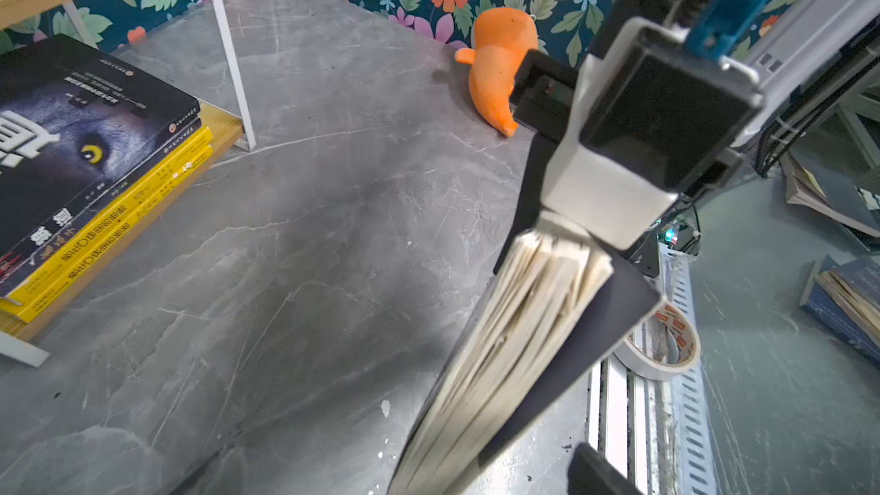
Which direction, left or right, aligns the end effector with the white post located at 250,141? left
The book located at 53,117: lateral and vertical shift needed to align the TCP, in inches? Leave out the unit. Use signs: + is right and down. -11.5, -2.4
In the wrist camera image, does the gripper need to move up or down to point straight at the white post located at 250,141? up
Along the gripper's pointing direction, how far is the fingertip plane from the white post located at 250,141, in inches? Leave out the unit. 15.3
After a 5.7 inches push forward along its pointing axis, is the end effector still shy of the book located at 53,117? yes
